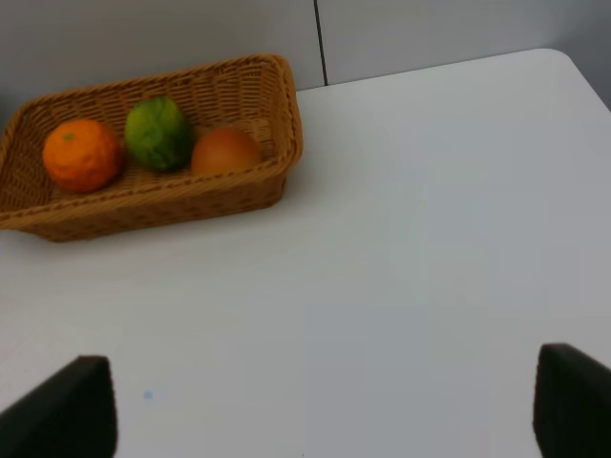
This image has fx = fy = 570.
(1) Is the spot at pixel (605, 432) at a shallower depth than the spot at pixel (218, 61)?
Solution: yes
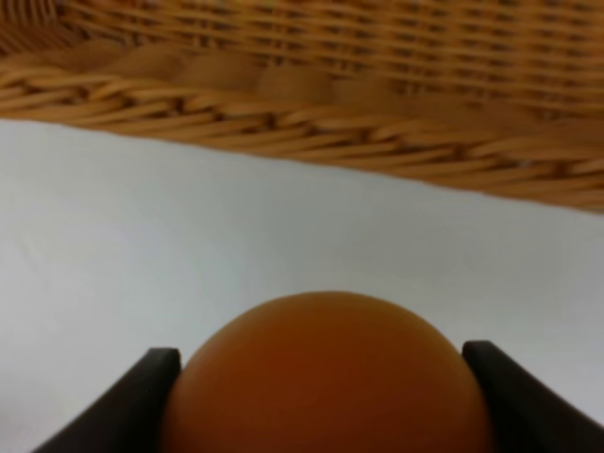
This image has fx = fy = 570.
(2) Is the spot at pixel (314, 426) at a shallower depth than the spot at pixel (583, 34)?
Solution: yes
